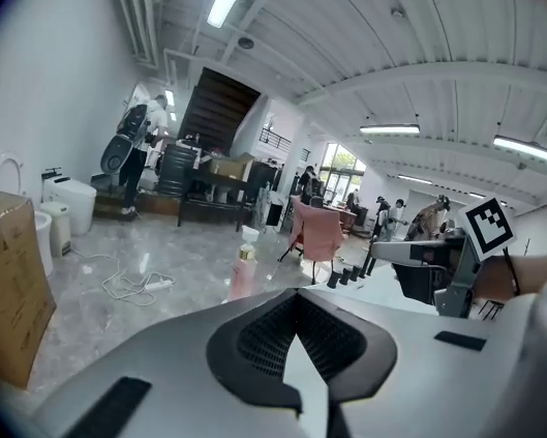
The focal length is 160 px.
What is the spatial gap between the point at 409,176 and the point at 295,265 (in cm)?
480.1

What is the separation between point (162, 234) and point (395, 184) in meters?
6.656

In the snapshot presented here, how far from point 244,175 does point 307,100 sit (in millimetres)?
1993

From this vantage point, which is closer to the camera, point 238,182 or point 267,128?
point 238,182

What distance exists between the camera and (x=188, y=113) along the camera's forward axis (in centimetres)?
320.9

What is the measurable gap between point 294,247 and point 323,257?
36.4 cm

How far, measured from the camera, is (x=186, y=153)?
2421 millimetres

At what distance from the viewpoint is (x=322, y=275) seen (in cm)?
193.2

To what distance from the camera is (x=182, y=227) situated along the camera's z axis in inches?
87.04

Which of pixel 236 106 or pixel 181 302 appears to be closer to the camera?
pixel 181 302

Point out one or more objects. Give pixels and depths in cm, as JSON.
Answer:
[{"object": "bottle", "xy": [243, 272], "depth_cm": 40.3}]

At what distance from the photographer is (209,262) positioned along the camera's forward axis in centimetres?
162.0

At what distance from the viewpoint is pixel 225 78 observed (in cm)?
239.8

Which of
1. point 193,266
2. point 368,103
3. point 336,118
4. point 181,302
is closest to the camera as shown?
point 181,302

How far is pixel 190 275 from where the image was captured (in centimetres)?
133.3

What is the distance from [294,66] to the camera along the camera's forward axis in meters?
1.686

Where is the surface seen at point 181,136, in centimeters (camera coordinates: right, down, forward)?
(-244.6, -209.5, 351.4)

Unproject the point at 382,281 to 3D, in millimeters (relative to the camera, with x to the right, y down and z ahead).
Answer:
(786, 476, 951)
